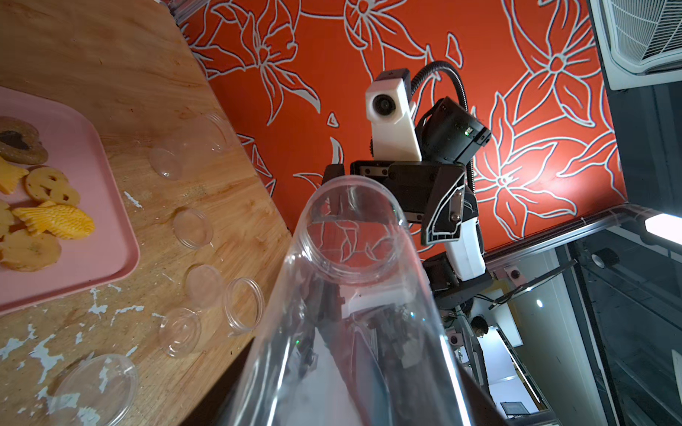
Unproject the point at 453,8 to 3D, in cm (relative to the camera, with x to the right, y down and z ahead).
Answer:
(28.7, -49.0, 62.5)

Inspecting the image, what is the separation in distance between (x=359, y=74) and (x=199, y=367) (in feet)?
2.338

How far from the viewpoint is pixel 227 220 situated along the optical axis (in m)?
0.533

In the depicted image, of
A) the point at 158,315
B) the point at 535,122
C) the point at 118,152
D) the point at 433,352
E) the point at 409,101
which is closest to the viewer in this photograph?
the point at 433,352

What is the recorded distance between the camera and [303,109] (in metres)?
0.747

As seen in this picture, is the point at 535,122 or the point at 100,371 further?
the point at 535,122

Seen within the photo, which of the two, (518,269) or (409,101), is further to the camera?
(518,269)

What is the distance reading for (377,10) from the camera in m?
0.646

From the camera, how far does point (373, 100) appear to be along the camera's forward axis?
0.790 ft

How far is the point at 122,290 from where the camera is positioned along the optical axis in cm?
30.8

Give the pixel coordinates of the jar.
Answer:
[350,299]

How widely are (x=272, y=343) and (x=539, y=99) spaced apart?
87.6 centimetres

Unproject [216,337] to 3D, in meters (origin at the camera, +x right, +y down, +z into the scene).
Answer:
(-0.198, 0.185, 0.403)

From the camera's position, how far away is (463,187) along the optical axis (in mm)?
252

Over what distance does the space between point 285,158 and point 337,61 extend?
1.013 feet

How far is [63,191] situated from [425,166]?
0.407 metres

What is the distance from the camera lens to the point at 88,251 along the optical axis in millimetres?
288

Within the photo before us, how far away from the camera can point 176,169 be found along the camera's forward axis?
1.503 ft
